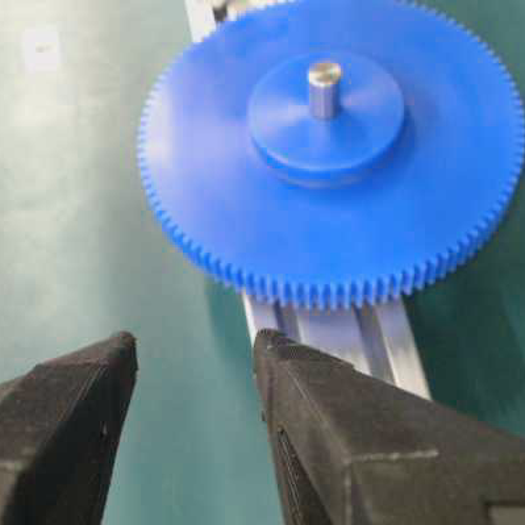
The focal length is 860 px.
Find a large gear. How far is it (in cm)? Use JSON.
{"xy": [351, 209], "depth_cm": 31.4}
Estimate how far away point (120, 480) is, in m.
0.33
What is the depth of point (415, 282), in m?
0.31
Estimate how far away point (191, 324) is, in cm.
36.0
